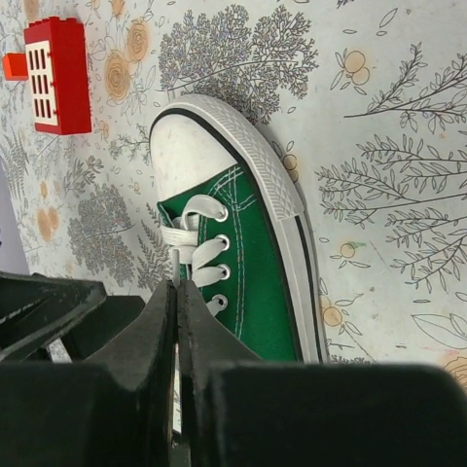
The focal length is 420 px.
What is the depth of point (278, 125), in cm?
23.9
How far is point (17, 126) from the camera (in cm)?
56.0
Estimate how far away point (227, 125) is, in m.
0.23
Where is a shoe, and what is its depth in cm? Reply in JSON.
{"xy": [232, 208], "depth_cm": 23.4}
